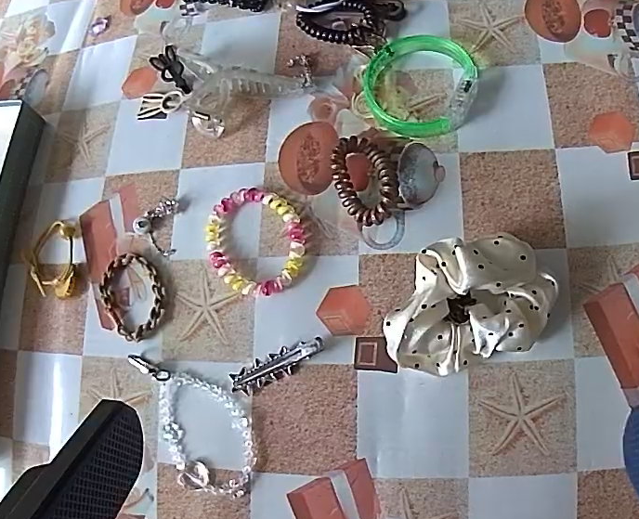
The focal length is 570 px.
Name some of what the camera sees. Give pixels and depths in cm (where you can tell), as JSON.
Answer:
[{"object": "green bangle", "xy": [420, 86]}, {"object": "brown coil hair tie", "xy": [364, 179]}, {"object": "cream polka-dot scrunchie", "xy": [471, 307], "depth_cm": 29.5}]

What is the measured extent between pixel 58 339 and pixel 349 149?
0.24 meters

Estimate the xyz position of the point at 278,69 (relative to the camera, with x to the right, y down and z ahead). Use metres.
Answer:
(-0.032, -0.137, 0.399)

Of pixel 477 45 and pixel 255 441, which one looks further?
pixel 477 45

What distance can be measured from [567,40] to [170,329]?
333 mm

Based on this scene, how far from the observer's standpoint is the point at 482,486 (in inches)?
11.53

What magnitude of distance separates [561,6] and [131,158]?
335 millimetres

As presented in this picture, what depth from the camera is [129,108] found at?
0.42 m

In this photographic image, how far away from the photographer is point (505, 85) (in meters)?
0.36

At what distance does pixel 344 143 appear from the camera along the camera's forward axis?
35.1 cm

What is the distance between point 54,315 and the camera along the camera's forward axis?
383mm

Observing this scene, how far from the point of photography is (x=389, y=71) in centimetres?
37.8

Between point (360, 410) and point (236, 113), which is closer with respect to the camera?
point (360, 410)

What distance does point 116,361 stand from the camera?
14.28 inches

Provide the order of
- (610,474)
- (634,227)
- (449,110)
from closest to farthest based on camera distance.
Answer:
(610,474)
(634,227)
(449,110)

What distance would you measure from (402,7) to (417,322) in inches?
9.21

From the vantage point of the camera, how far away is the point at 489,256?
11.09 inches

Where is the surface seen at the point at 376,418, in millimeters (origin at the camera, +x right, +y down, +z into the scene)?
(31, 91, 317)
